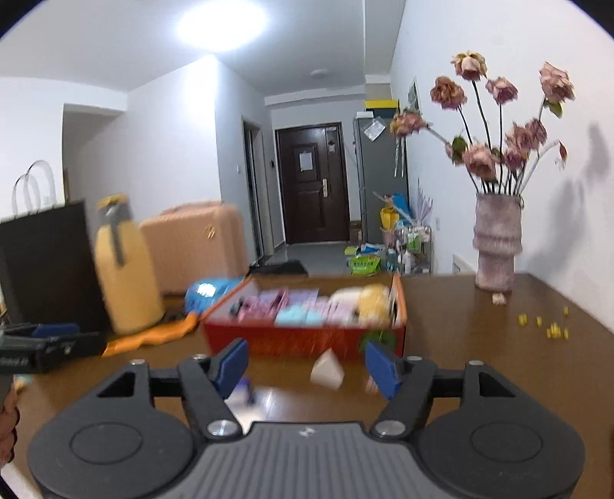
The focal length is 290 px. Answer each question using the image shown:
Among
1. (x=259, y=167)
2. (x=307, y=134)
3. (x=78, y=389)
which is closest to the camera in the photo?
(x=78, y=389)

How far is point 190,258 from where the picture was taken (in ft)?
2.389

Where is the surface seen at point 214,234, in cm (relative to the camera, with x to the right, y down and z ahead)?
(-24.0, -10.9, 69.7)

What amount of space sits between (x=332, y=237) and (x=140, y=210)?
323.7 centimetres

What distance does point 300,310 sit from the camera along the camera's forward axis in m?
0.490

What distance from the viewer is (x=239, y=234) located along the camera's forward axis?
0.781 meters

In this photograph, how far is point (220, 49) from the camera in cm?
229.6

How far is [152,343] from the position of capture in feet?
1.700

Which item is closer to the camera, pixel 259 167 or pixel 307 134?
pixel 259 167

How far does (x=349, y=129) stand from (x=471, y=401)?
510.7cm

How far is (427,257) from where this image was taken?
2.143 metres

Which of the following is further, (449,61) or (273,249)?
(273,249)

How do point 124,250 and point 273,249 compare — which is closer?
point 124,250

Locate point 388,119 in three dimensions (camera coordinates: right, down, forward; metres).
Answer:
(0.896, -1.766, 2.776)

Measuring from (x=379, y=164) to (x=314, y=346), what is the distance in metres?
2.966

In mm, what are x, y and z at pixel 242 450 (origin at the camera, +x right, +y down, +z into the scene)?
(-13, 35, 49)

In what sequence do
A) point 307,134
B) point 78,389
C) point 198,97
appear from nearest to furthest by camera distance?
1. point 78,389
2. point 198,97
3. point 307,134

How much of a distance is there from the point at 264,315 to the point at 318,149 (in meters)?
4.703

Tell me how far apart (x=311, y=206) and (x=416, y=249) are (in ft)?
10.505

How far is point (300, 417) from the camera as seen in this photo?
322 millimetres

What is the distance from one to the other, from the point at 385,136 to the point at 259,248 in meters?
2.325

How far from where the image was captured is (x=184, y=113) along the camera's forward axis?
2.618 meters

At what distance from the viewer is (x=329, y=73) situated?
336.9 cm
